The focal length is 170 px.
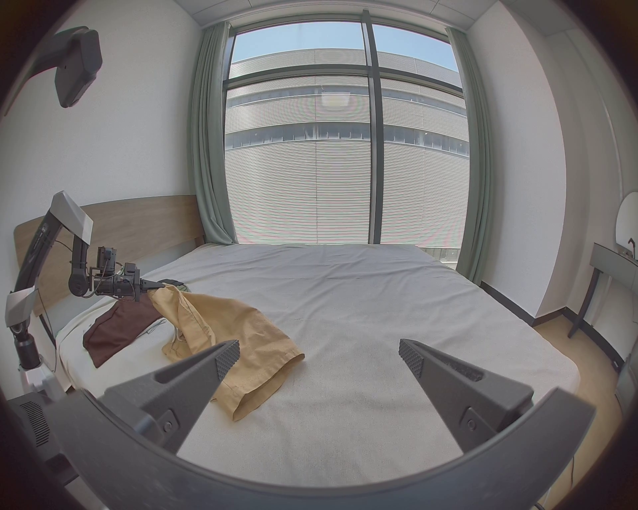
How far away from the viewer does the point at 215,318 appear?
1.376 feet

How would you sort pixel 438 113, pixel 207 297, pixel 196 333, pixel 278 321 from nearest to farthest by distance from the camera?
pixel 196 333, pixel 207 297, pixel 278 321, pixel 438 113

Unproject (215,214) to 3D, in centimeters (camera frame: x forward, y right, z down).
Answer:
(137.4, -91.8, -36.4)

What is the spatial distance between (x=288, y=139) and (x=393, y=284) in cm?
141.4

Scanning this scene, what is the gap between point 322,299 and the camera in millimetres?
642

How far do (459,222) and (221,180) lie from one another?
7.268 ft

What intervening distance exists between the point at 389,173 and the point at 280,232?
3.572ft

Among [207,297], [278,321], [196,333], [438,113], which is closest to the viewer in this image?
[196,333]

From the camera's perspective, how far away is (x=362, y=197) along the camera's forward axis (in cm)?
148.6

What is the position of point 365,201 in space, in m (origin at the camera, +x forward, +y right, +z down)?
(1.495, 0.428, -0.491)

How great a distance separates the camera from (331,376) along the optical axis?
33.3cm

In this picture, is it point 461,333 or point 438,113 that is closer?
point 461,333

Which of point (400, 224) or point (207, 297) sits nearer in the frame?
point (207, 297)

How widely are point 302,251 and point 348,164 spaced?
34.18 inches

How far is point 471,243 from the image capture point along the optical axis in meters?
1.255

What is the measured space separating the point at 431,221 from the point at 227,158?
1957mm

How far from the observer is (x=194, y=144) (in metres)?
1.143

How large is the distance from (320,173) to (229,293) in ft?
3.999

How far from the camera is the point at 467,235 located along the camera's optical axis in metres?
1.274

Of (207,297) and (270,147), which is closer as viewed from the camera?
(207,297)

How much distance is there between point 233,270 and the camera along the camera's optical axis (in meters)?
0.904

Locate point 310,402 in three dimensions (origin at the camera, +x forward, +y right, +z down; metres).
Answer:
(0.275, -0.015, 0.290)

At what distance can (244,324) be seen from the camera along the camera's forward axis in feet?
1.336
